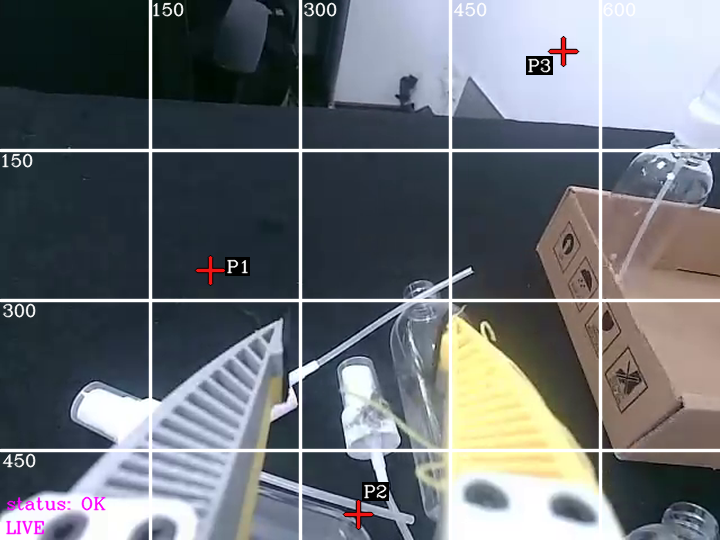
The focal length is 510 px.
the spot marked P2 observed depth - 22.2cm
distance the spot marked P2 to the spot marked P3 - 119.7cm
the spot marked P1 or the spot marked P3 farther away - the spot marked P3
